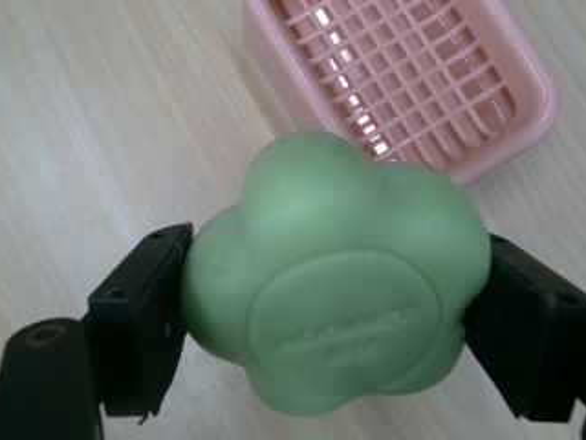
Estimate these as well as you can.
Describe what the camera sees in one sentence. A black two-jaw gripper holds a green flower-shaped bar of soap above a light wood-grain surface, with a pink plastic basket nearby.
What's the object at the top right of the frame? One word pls Basket
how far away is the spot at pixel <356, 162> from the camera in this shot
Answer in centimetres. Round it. 7 cm
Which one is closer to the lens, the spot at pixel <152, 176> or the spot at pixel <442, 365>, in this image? the spot at pixel <442, 365>
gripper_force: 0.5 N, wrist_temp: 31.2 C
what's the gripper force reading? 0.5 N
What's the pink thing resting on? It's resting on a light wood-grain surface.
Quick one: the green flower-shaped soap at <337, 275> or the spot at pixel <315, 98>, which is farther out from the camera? the spot at pixel <315, 98>
